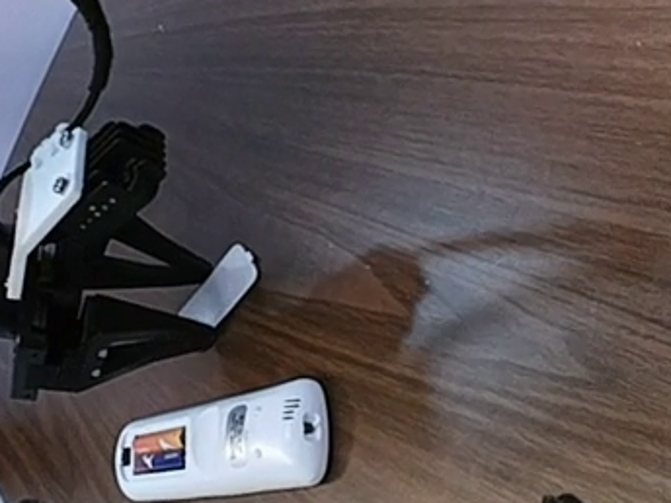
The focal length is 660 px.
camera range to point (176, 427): 31.0 cm
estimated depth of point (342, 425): 26.9 cm
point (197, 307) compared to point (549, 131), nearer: Point (549, 131)
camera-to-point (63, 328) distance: 28.1 cm
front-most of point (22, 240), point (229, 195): Point (22, 240)
